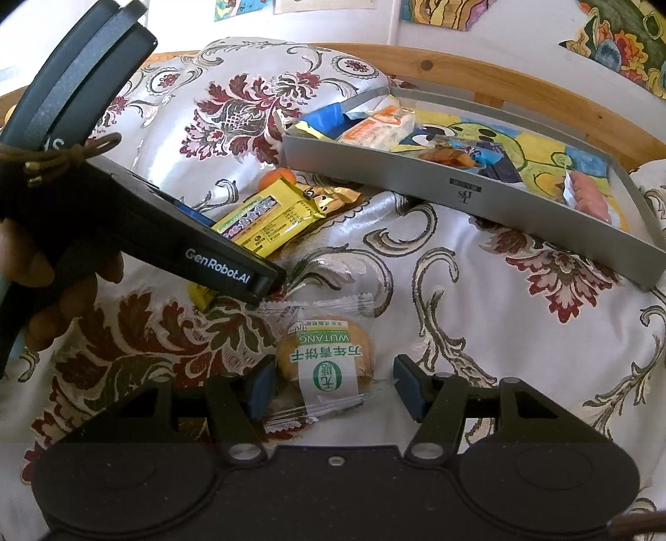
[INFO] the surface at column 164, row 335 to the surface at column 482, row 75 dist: 516 millimeters
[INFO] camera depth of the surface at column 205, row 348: 172 millimeters
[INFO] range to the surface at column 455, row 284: 185 millimeters
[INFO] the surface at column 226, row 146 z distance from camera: 291 millimeters
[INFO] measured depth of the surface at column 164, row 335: 173 millimeters
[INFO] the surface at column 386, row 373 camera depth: 164 millimeters
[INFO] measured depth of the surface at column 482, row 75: 354 millimeters
